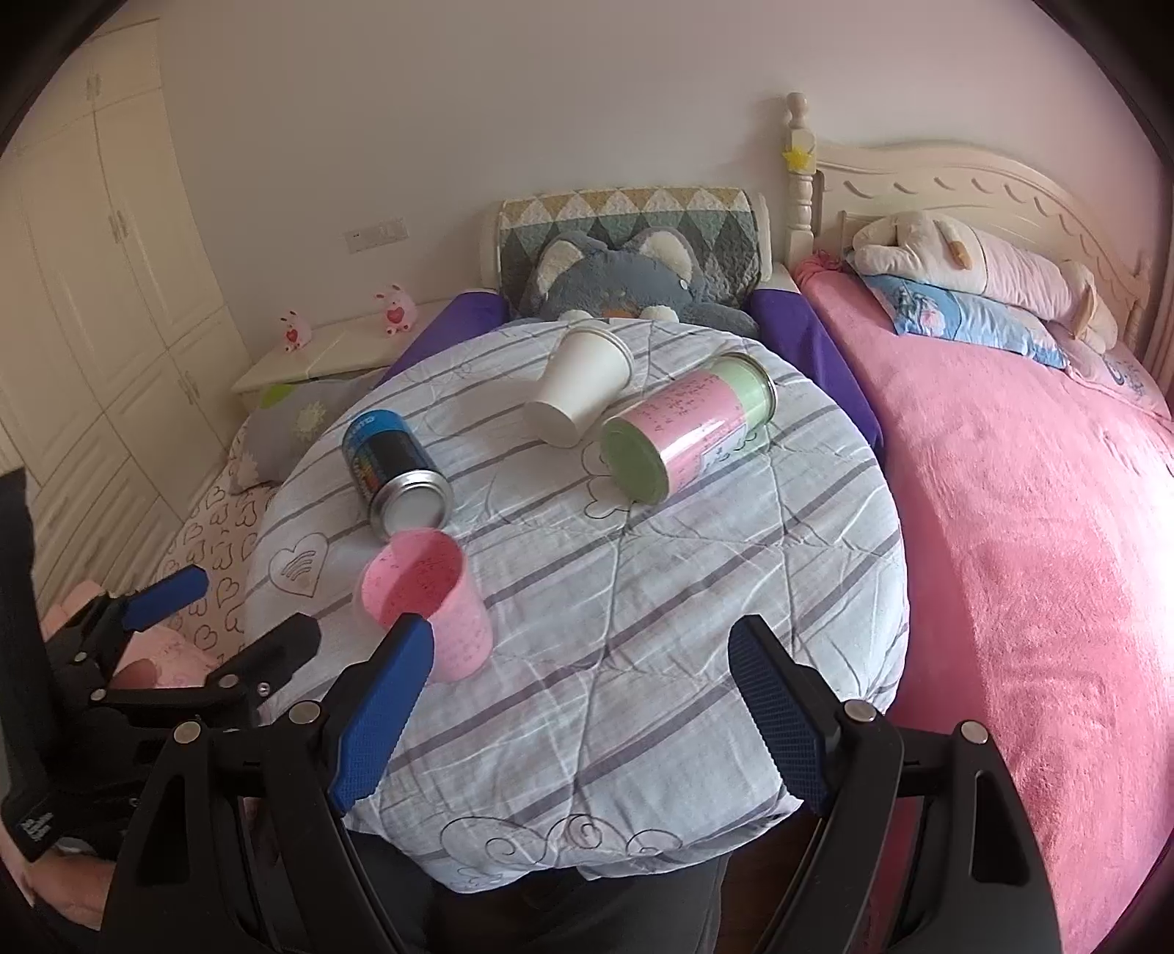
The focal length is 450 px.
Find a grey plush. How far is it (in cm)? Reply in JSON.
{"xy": [609, 282], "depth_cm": 92.1}
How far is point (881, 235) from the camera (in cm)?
82.0
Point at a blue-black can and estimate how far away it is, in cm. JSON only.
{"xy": [401, 485], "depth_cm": 28.8}
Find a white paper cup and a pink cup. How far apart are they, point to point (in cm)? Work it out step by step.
White paper cup: pixel (588, 369), depth ~ 36.4 cm
Pink cup: pixel (422, 571), depth ~ 24.0 cm
Offset across the image ~ 17.6 cm
Depth offset = 36.4 - 24.0 = 12.4 cm
Distance = sqrt(offset across the image**2 + depth offset**2) = sqrt(17.6**2 + 12.4**2) = 21.5 cm
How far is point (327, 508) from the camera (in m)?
0.363
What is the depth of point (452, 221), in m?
1.181
